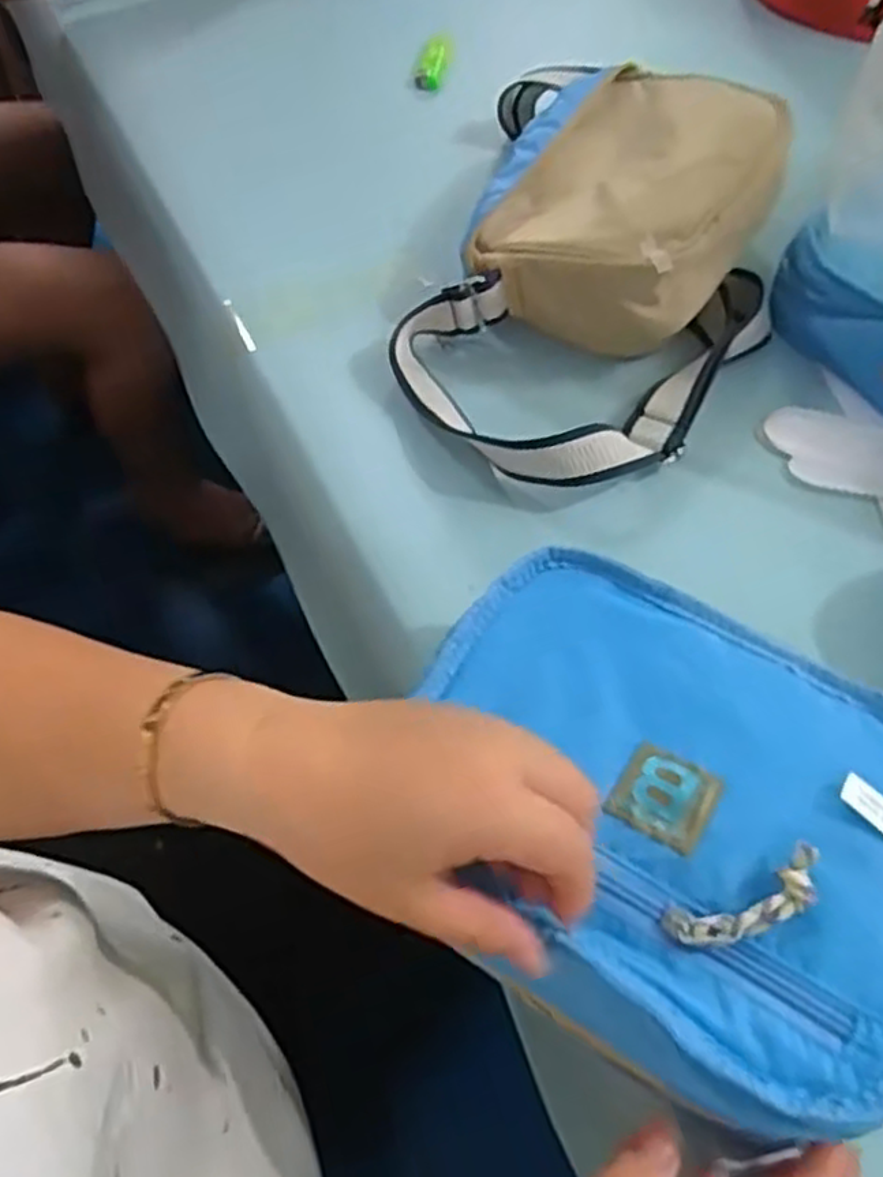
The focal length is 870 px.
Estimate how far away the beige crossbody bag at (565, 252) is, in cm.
55.8
